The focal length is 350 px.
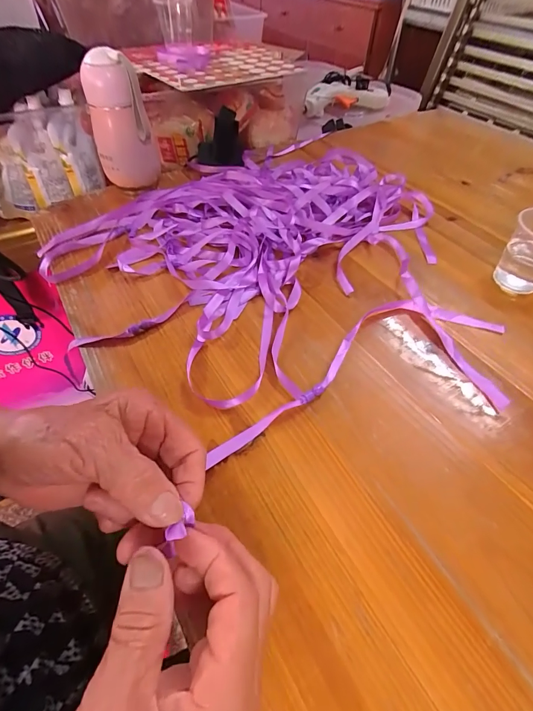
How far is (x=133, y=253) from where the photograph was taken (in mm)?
403

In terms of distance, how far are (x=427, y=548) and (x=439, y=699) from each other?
0.069 metres

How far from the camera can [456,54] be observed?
1357 mm

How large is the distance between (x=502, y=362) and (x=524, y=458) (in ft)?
0.307

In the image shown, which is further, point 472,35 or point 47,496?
point 472,35

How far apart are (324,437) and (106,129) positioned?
45.7 centimetres

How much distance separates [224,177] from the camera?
18.04 inches

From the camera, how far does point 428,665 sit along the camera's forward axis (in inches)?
7.25

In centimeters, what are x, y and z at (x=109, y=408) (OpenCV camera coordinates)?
(-8.4, 2.8, 18.6)

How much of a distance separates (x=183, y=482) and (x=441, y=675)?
16.9 cm

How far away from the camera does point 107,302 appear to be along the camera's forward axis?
0.368 meters

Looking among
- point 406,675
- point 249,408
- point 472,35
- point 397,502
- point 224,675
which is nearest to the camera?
point 224,675

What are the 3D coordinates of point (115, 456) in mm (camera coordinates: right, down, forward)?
(-74, 50, 170)

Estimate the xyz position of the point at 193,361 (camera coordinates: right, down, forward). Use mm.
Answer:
(-64, 6, 307)

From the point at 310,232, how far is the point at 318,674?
0.390 m

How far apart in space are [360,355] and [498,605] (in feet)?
0.624

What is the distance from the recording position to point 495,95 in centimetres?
138.4

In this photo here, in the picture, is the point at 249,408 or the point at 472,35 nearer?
the point at 249,408

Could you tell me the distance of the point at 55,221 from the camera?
47.7 centimetres

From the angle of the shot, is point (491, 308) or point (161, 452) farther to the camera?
point (491, 308)

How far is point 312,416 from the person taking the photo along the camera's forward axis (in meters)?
0.277

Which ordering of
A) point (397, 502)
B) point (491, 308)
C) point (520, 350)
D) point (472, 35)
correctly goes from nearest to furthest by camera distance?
point (397, 502) → point (520, 350) → point (491, 308) → point (472, 35)

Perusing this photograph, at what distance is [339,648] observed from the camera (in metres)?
0.189
